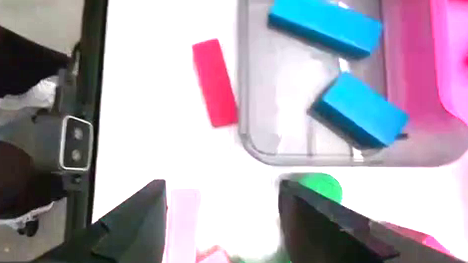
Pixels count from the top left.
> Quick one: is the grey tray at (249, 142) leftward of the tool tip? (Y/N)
N
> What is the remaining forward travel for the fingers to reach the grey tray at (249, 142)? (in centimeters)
16.5 cm
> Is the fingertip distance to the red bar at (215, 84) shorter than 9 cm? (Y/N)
N
